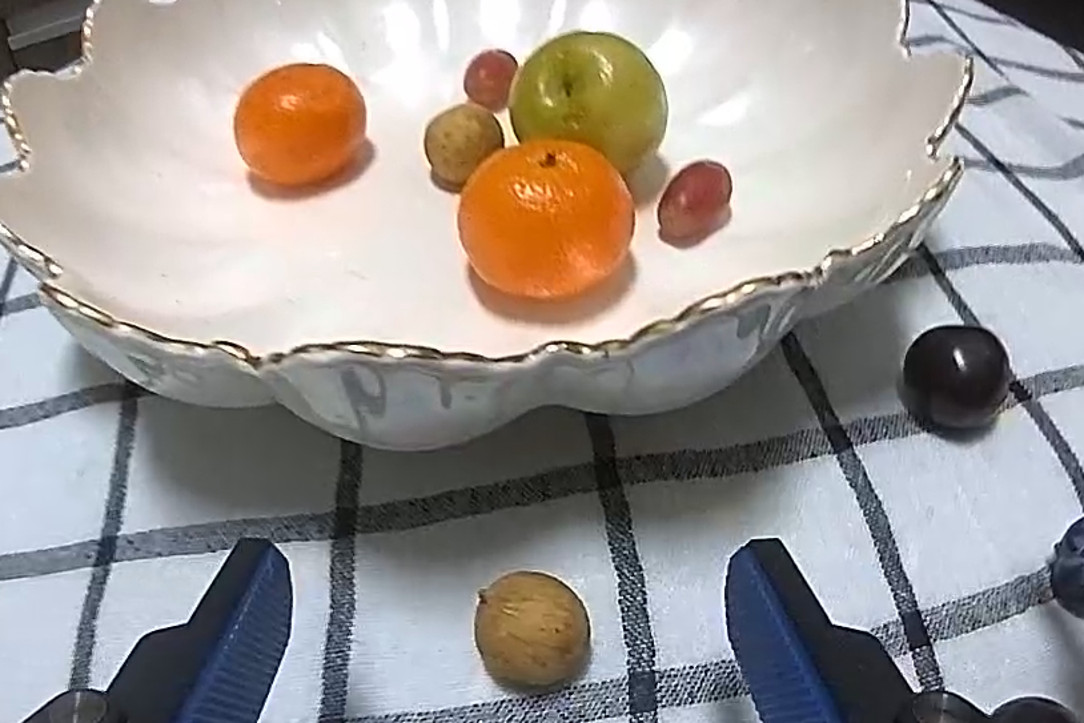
Q1. The brown round fruit at (533, 630) is the goal; which way does the green apple move relative to the camera: farther or closer?
A1. closer

Q2. Thinking about the green apple, would the white scalloped bowl at (409, 401) need to go farther away from the camera or closer to the camera to end up in the same spot?
A2. farther

Q3. Please state how far the dark plum at (958, 374) has to travel left/right, up/down and forward/back, in directions relative to the camera, to get to the brown round fruit at (533, 630). (in m)
A3. left 0.106 metres; down 0.045 metres; back 0.036 metres

